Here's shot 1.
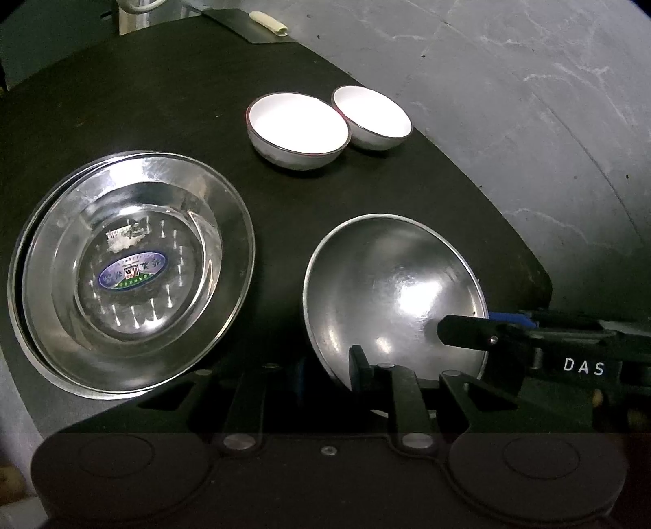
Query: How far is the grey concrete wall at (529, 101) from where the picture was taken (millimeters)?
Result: 234 mm.
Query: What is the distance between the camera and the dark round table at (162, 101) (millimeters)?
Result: 237 mm.
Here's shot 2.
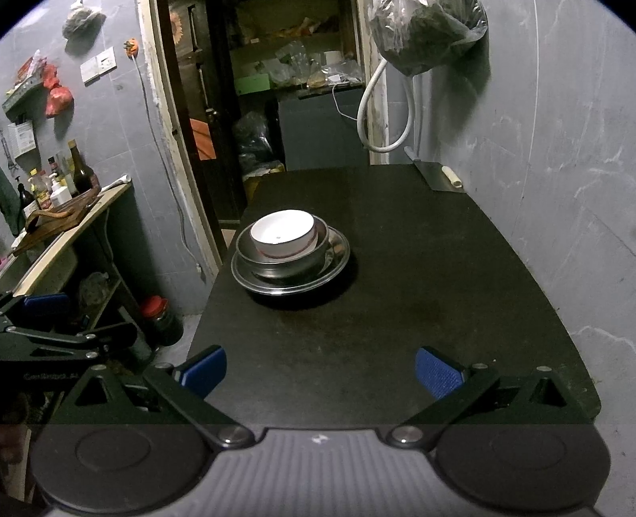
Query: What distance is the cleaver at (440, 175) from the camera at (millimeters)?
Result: 667 mm.
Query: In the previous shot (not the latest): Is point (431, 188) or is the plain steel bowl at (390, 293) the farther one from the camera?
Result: Point (431, 188).
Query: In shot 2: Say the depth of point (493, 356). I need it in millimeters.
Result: 279 mm.
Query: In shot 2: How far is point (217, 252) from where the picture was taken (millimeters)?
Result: 1291 mm.
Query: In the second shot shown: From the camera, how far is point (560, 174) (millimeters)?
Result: 282 mm.
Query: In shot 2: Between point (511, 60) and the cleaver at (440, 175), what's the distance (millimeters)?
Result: 370 mm.
